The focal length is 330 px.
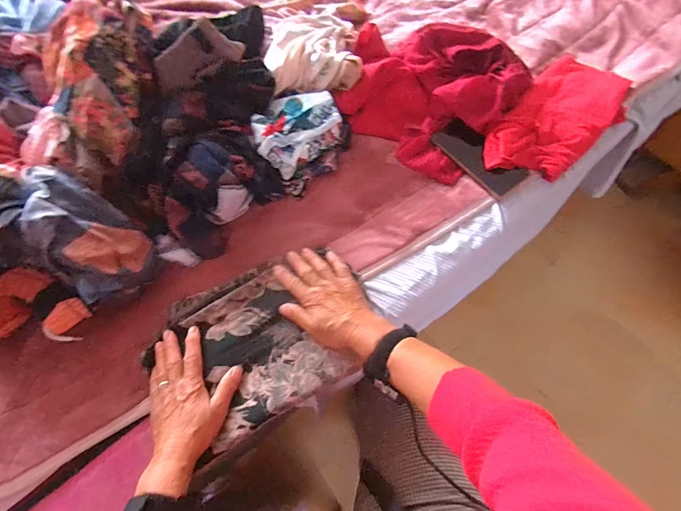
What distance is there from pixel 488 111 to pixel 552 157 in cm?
13.1

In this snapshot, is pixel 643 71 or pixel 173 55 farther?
pixel 643 71

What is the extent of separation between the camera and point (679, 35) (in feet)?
2.25

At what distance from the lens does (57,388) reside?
46.4cm

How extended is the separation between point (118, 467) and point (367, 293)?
0.40 meters

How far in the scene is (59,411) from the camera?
45.7 cm

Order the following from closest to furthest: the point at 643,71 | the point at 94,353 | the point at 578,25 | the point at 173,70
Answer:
the point at 94,353 → the point at 173,70 → the point at 643,71 → the point at 578,25

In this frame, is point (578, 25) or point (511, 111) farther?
point (578, 25)

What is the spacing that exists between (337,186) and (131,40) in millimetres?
398

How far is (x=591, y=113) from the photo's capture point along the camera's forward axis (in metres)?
0.60

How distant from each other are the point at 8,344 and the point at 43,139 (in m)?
0.30

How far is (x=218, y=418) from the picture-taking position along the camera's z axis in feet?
1.36

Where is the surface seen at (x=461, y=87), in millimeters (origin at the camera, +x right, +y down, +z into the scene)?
(211, -293, 578)

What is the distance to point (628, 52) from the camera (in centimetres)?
68.3

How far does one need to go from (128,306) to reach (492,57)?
2.463 feet

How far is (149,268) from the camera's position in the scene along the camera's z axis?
0.51 m

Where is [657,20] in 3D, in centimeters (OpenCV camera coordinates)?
(67.1, -49.7, 70.2)

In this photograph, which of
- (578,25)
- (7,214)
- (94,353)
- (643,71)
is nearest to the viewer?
(7,214)

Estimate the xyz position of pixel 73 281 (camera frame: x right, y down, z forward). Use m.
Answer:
(-0.365, 0.036, 0.454)

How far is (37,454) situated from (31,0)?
38.29 inches

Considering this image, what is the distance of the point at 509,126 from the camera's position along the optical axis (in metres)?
0.56

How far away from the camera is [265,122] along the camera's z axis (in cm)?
55.7

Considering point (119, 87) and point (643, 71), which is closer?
point (119, 87)
